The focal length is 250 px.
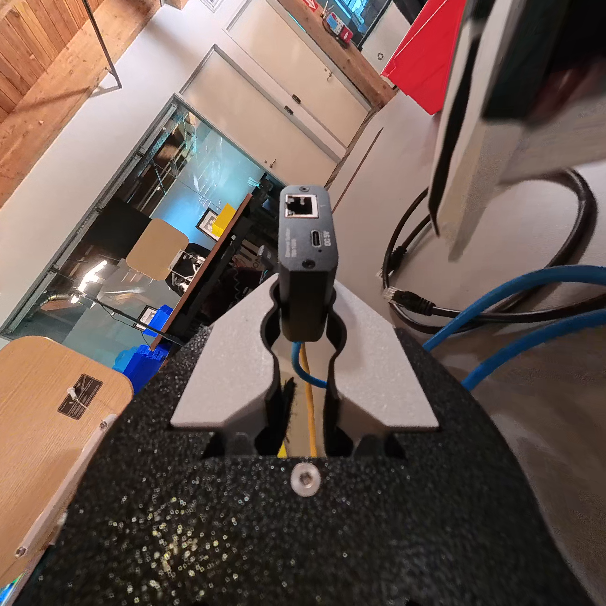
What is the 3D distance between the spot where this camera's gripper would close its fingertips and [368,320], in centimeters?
6.3

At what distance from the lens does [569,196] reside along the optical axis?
6.28 inches

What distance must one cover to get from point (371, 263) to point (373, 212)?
0.407ft

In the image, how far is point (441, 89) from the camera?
0.356 metres

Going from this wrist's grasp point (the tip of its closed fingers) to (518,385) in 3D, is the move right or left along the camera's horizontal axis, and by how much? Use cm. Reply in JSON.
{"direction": "right", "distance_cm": 11.0}

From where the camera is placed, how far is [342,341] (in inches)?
3.59

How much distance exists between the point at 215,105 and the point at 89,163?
6.064 feet

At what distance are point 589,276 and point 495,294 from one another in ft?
0.105

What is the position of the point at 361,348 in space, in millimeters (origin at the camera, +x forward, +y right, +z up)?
(86, 20, -15)

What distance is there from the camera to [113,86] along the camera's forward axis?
318.8cm

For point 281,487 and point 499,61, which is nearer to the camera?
point 281,487

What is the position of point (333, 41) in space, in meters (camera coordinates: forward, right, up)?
(2.813, 0.337, 2.893)

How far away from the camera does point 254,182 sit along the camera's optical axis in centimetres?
400.8

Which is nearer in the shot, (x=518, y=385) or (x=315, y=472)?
(x=315, y=472)

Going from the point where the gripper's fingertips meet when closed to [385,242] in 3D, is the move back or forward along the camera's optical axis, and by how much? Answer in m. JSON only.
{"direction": "forward", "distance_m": 0.166}

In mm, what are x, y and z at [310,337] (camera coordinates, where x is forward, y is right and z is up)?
(124, 3, -17)

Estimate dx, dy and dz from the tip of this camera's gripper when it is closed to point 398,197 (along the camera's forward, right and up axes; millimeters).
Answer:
(203, 133, 132)

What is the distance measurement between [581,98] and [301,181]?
15.058ft

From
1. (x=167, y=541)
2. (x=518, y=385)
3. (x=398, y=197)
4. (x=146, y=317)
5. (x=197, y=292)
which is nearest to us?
(x=167, y=541)

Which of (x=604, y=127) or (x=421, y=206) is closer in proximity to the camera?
(x=604, y=127)

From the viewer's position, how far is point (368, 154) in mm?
608

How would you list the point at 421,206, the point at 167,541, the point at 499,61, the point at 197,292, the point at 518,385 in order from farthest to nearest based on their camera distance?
the point at 197,292
the point at 421,206
the point at 518,385
the point at 499,61
the point at 167,541

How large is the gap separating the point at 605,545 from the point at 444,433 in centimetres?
8.9

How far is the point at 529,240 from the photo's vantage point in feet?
0.543

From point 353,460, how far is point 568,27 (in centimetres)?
13.7

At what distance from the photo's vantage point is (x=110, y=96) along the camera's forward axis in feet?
10.451

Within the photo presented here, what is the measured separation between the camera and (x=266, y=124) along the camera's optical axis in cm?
396.1
